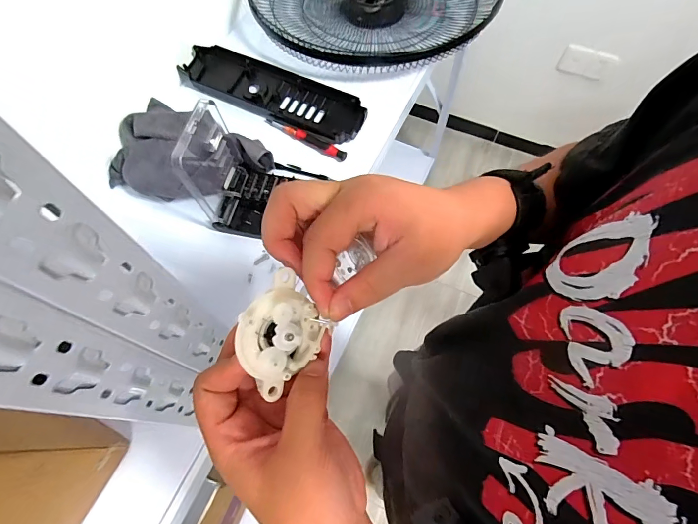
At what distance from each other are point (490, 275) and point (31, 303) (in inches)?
11.00

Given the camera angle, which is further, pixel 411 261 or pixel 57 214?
pixel 411 261

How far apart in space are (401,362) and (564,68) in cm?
137.4

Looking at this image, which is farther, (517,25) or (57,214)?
(517,25)

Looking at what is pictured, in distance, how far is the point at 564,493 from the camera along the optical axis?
0.637 feet

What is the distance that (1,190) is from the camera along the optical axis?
0.489ft

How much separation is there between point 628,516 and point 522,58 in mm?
1595

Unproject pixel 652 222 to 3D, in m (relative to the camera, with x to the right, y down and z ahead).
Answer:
(0.159, -0.021, 0.204)

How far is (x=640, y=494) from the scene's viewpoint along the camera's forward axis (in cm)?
17.0

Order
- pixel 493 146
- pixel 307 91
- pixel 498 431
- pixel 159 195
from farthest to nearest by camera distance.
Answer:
pixel 493 146, pixel 307 91, pixel 159 195, pixel 498 431

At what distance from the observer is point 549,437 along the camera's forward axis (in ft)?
0.707

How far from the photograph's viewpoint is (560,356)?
224 millimetres

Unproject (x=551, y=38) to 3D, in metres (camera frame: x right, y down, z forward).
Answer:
(0.692, -0.763, 1.330)

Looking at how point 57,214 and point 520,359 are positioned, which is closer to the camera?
point 57,214

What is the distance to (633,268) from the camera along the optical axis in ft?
0.652

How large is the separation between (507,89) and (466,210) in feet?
5.081

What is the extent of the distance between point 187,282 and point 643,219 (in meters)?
0.530

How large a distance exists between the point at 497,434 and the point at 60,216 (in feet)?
0.877

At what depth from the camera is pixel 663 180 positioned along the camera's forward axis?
216 millimetres

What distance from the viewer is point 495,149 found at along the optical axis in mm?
1753

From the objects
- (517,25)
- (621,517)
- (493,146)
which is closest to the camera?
(621,517)

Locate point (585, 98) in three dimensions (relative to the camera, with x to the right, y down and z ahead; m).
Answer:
(0.889, -0.614, 1.459)

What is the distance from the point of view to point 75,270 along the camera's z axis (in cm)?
19.6
